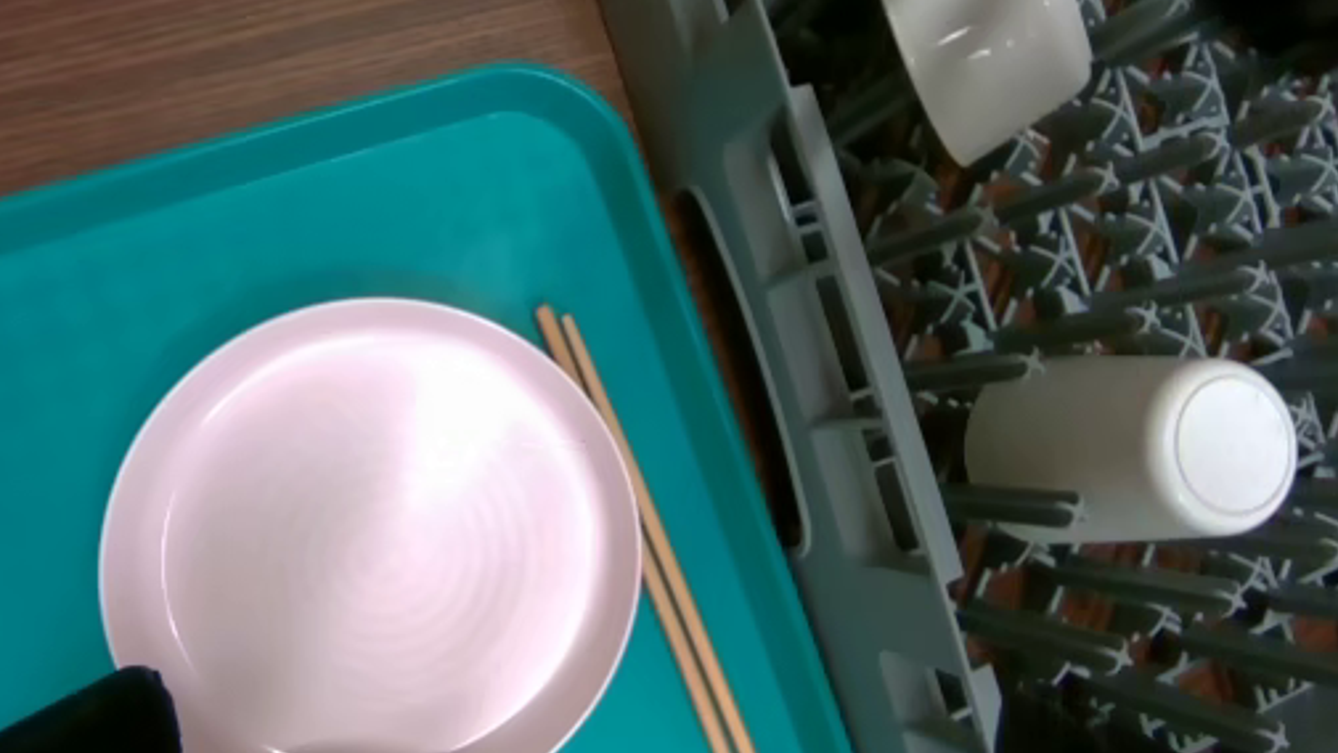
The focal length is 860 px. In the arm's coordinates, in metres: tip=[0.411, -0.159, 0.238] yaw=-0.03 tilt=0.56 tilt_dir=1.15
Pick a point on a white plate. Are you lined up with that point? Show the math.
White plate: at (369, 579)
Spot straight below the gripper: (437, 537)
Gap right in the image ≈ -0.025 m
Gap up in the image ≈ -0.016 m
Image right, in the arm's axes = (cos(yaw), sin(yaw)) = (cos(-0.03), sin(-0.03)) = (1.000, -0.030)
Image up, in the arm's axes = (-sin(yaw), cos(yaw)) = (0.030, 1.000)
Move = gap right · image right + gap up · image up = -0.025 · (1.000, -0.030) + (-0.016) · (0.030, 1.000) = (-0.025, -0.015) m
Target = tip + move = (0.411, -0.159) + (-0.025, -0.015) = (0.386, -0.174) m
Distance to move = √((-0.025)² + (-0.015)²) = 0.029 m
Lined up (within 0.02 m)? 0.029 ≥ 0.02, so no
